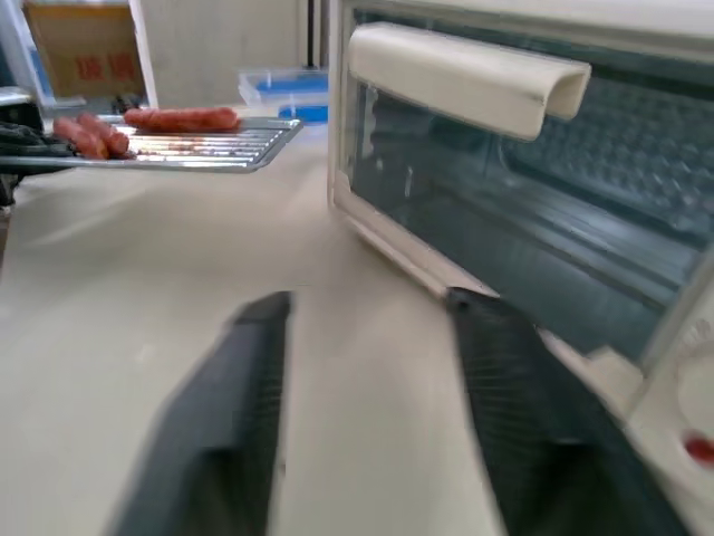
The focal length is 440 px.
Between pixel <697, 299> and pixel <145, 202>, the nearer to the camera turns out to be pixel <697, 299>.
Of pixel <478, 307> and the bar handle near <469, 78>, the one sitting further away is the bar handle near <469, 78>.
Pixel <402, 26> has a depth from the camera of 277 mm.
